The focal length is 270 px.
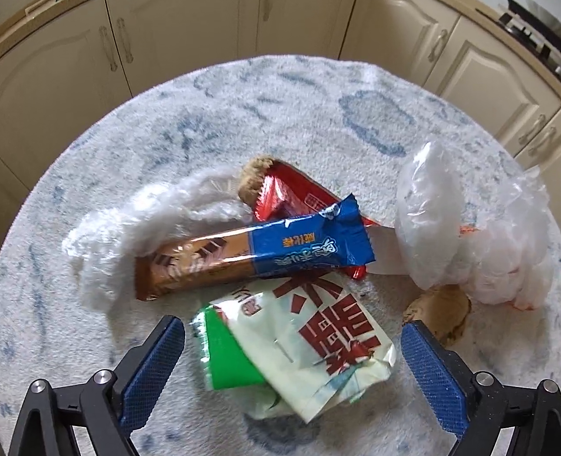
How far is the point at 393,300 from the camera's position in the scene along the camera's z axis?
136 mm

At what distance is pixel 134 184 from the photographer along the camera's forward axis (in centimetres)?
15.6

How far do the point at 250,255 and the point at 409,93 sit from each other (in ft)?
0.768

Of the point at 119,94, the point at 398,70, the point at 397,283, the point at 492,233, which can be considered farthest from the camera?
the point at 398,70

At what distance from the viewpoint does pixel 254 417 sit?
0.102m

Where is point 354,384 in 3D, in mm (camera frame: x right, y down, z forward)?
(31, 66, 98)

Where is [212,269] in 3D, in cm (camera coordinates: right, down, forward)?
(-3.1, 1.9, 11.8)

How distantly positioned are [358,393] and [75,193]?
0.691ft

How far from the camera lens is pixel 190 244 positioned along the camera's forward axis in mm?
123

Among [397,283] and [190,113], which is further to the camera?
[190,113]

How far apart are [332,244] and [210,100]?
157mm

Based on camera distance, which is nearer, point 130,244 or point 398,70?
point 130,244

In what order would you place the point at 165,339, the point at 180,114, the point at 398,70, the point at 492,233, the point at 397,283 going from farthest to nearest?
the point at 398,70
the point at 180,114
the point at 397,283
the point at 492,233
the point at 165,339

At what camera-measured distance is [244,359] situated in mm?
101

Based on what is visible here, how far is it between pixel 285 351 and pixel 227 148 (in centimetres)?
13.0

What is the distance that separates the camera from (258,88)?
0.671ft

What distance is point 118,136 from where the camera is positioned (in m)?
0.174

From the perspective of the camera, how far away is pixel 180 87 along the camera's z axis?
7.91 inches

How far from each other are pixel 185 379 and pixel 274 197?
0.332 ft

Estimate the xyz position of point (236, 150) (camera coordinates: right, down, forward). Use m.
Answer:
(-0.029, -0.051, 0.172)

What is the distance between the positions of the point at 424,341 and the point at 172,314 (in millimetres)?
117

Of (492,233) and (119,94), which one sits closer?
(492,233)

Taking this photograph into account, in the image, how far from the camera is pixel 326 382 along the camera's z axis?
97 mm
